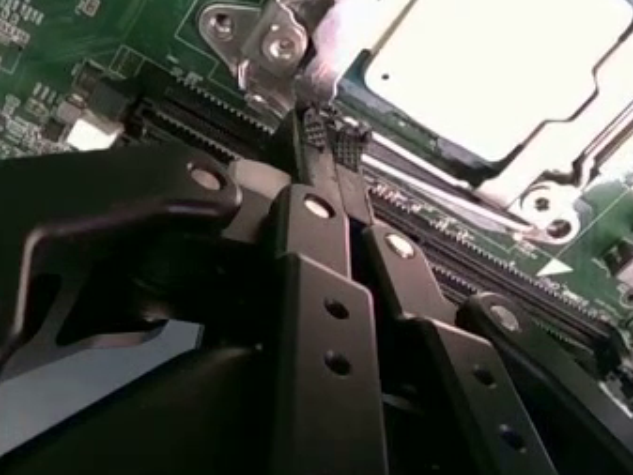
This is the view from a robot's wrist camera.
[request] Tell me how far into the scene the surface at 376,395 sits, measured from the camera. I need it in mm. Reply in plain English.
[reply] The camera is separated from the surface at 376,395 by 84mm.
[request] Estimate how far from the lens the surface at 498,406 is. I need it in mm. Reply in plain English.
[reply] Relative to the camera, the surface at 498,406 sits at a depth of 93mm.
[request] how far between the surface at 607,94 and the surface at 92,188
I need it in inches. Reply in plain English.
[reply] Going straight from the surface at 607,94 to the surface at 92,188 covers 4.3in.
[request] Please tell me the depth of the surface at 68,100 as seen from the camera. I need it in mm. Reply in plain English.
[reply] The distance from the camera to the surface at 68,100 is 160mm.
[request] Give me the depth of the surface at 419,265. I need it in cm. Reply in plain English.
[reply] Looking through the camera, the surface at 419,265 is about 12.8cm away.
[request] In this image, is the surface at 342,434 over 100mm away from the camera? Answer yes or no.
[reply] No.
